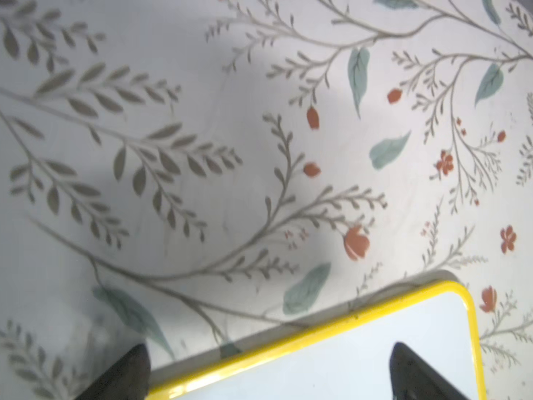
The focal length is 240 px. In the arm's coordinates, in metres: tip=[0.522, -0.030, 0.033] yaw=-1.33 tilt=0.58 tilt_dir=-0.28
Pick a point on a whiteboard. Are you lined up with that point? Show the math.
Whiteboard: at (320, 391)
Spot straight below the gripper: (256, 337)
Error right in the picture ≈ 0.032 m
Error up in the picture ≈ -0.028 m
Picture right, in the arm's axes = (cos(yaw), sin(yaw)) = (cos(-1.33), sin(-1.33)) = (0.238, -0.971)
Picture up, in the arm's axes = (-sin(yaw), cos(yaw)) = (0.971, 0.238)
Move = error right × picture right + error up × picture up = 0.032 × (0.238, -0.971) + (-0.028) × (0.971, 0.238) = (-0.020, -0.038) m
New position = tip + move = (0.522, -0.030) + (-0.020, -0.038) = (0.502, -0.068) m
Length of the move = √((-0.020)² + (-0.038)²) = 0.043 m
Lined up (within 0.02 m)? 0.043 ≥ 0.02, so no
